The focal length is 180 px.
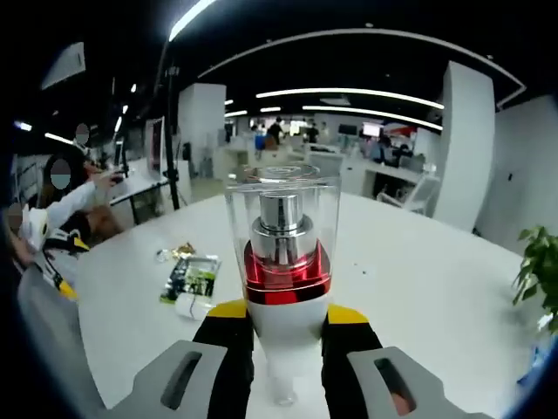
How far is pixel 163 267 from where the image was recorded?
0.368 m

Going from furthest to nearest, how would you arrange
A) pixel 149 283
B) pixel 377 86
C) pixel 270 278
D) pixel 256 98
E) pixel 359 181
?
pixel 256 98 > pixel 377 86 > pixel 359 181 > pixel 149 283 > pixel 270 278

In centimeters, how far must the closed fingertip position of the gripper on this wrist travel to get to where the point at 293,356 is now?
5.1

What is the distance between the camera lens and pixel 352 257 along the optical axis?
45.8cm

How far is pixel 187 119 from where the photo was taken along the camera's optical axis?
364.0 centimetres

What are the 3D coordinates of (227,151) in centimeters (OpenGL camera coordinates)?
(-132.7, 140.2, -359.0)

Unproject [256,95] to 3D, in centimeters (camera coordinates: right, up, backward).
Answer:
(-100.1, 372.2, -468.7)

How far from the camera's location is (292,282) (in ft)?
0.235

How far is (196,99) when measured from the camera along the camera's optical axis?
11.307ft

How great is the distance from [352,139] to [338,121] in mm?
665

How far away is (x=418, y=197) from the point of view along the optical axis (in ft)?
4.711

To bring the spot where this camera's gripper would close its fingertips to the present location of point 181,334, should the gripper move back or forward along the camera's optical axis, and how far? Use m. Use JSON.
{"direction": "forward", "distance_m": 0.099}

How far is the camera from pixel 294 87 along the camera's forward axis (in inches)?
170.01

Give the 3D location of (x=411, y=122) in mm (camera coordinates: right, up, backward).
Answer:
(3395, 2628, -3784)

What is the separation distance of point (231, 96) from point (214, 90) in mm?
938

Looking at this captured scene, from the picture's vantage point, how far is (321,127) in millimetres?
4983

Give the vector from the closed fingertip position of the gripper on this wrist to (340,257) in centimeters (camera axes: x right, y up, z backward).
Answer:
(12.1, -5.0, -33.1)

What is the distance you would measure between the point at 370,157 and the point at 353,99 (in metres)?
2.557

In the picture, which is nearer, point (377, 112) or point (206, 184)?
point (206, 184)

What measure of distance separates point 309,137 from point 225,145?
262.0 centimetres

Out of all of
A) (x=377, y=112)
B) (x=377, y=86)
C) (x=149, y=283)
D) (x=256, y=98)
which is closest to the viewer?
(x=149, y=283)

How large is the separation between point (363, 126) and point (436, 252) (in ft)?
16.920

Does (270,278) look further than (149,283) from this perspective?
No

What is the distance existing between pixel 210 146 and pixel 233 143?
915mm

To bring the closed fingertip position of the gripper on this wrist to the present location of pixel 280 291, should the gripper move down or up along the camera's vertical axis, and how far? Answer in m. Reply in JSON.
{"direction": "up", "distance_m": 0.025}

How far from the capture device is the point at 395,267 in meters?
0.417
